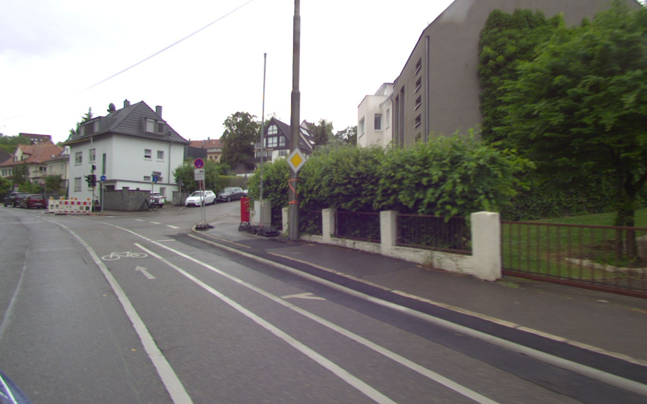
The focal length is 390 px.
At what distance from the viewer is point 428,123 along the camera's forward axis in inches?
650

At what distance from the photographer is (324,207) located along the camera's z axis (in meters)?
11.7

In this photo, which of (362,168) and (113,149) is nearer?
(362,168)

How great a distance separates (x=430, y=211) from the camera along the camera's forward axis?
26.9 feet

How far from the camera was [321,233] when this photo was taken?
38.1 ft

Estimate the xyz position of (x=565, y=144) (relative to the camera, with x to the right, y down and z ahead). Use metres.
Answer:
(5.73, -1.33, 9.36)

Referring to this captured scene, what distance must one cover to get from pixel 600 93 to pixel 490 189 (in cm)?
309

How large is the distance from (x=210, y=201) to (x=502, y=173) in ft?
115

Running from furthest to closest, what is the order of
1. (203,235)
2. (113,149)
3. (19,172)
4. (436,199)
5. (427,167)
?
(19,172) → (113,149) → (203,235) → (427,167) → (436,199)

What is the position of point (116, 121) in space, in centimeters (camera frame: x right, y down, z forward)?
(-2301, -866, 4189)

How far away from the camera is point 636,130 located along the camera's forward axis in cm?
762

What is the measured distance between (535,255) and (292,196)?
24.2ft

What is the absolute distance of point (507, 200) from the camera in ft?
24.9

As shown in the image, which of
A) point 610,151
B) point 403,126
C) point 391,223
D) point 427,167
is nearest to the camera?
point 427,167

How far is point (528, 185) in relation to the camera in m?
7.70

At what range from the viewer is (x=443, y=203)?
25.9 feet

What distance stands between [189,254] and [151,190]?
104ft

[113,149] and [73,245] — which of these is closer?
[73,245]

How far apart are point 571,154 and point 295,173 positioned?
23.7ft

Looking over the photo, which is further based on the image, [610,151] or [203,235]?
[203,235]

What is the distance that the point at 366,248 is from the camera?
380 inches

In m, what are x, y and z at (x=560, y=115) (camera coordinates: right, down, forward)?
(5.01, -1.78, 8.32)

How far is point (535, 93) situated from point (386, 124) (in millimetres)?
24229
